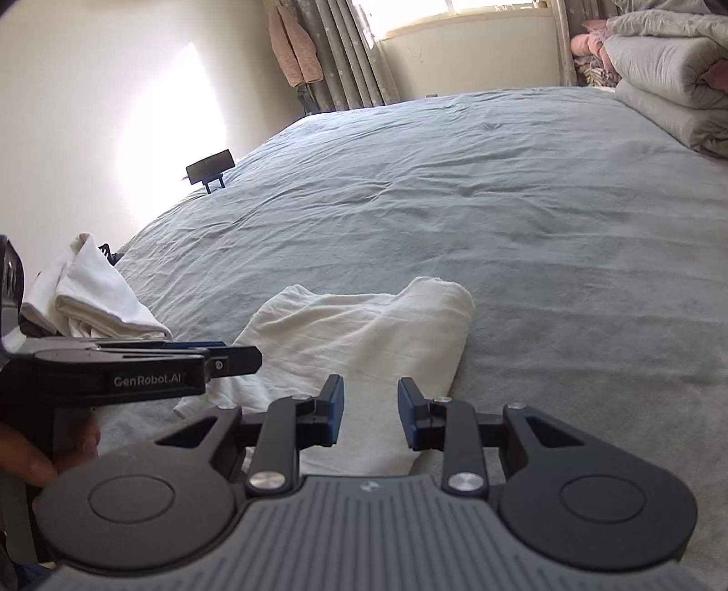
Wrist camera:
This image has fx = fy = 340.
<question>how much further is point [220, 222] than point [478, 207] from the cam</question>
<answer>About 279 mm.</answer>
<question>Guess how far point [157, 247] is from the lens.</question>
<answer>The camera is 705 mm from point [157, 247].</answer>
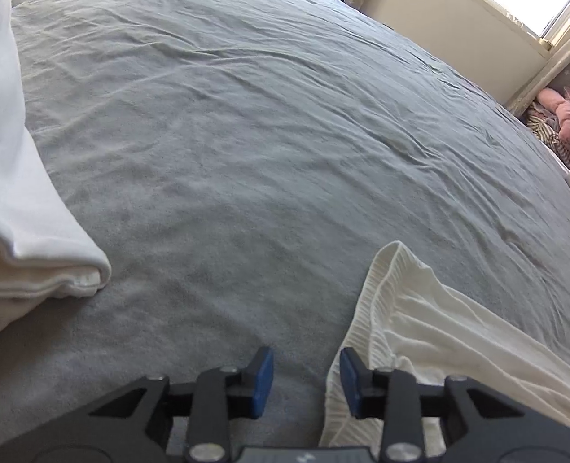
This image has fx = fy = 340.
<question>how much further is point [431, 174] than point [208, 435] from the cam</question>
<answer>About 295 mm.</answer>
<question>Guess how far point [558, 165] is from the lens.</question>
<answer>The camera is 978 mm from point [558, 165].</answer>
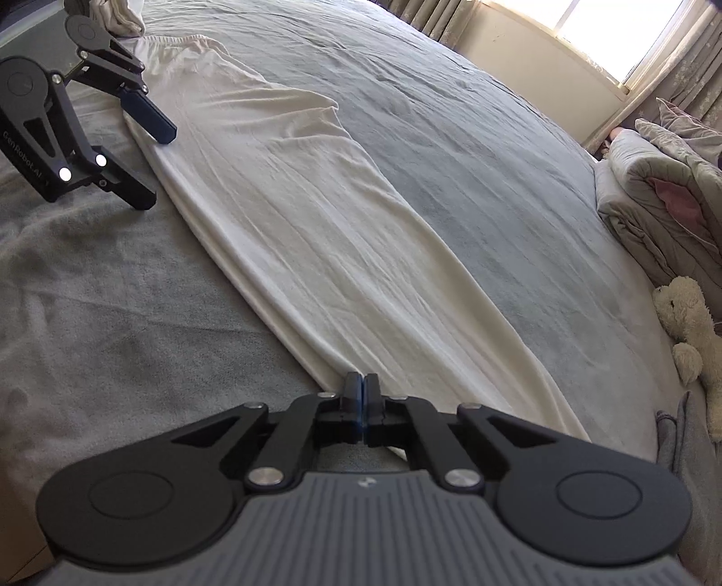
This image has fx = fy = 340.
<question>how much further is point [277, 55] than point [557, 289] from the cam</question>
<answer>About 80 mm.</answer>
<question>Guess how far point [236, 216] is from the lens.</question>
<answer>The camera is 195 mm from point [236, 216].</answer>
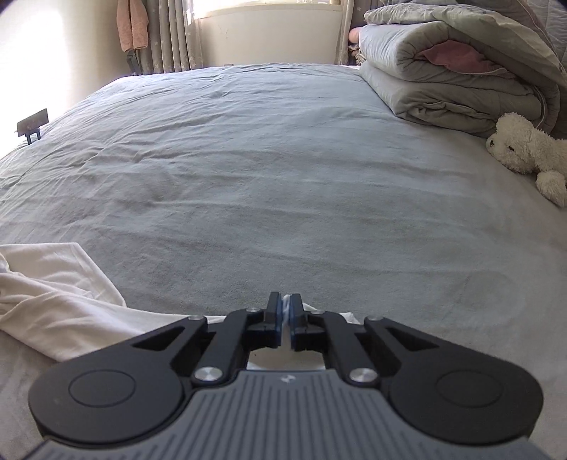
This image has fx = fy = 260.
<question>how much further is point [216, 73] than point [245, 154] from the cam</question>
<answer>About 631 mm.</answer>
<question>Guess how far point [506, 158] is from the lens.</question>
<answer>The camera is 341 mm from point [506, 158].</answer>
